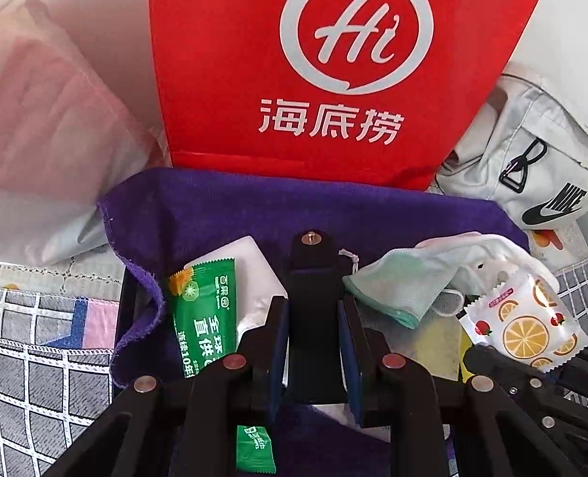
<question>Which of the two, the spot at (503,101) or the spot at (216,21), is further from the camera?</question>
<answer>The spot at (503,101)</answer>
<question>Which of the two, the spot at (159,338) or the spot at (306,393), is further from the camera?</question>
<answer>The spot at (159,338)</answer>
<question>Which of the two, the spot at (397,53) or the spot at (429,6), is further from the camera?</question>
<answer>The spot at (397,53)</answer>
<question>I need to know if the spot at (227,28) is closer than 7 cm to the camera.</question>
<answer>No</answer>
<question>What is the direct line distance between the spot at (216,21) and the spot at (397,53)? A rough figure will do.</question>
<answer>10 cm</answer>
